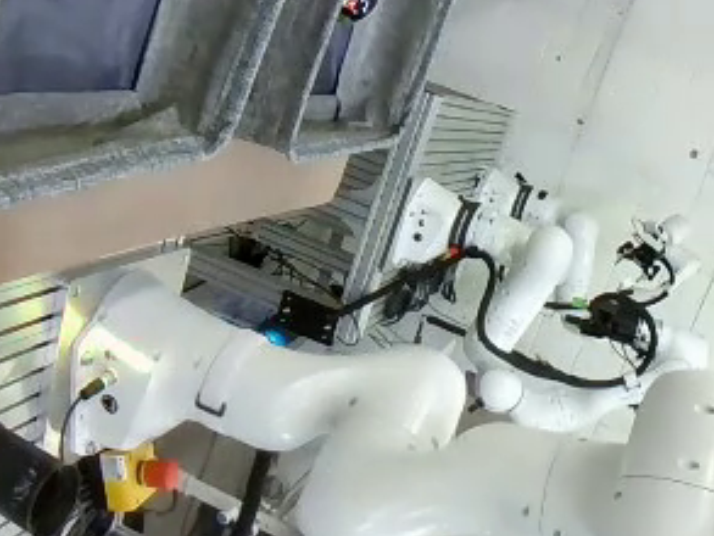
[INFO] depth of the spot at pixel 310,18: 67 centimeters
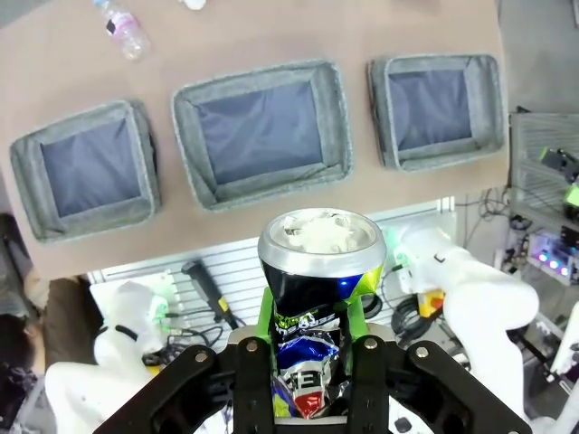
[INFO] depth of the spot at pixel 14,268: 134 centimeters
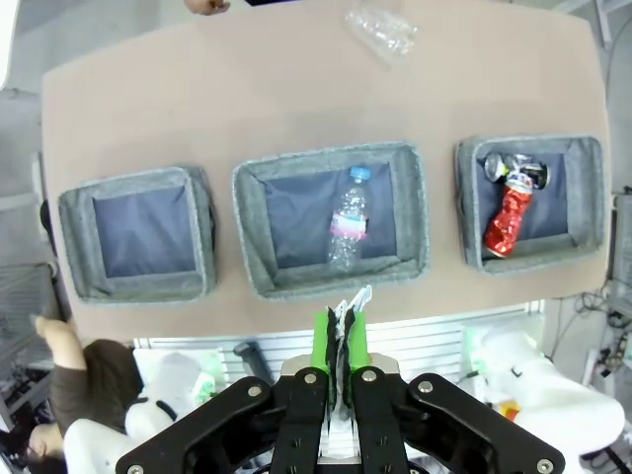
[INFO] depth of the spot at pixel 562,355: 159 centimeters
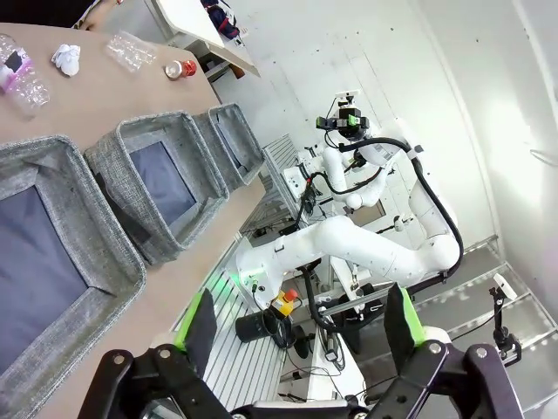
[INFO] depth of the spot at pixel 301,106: 334 centimeters
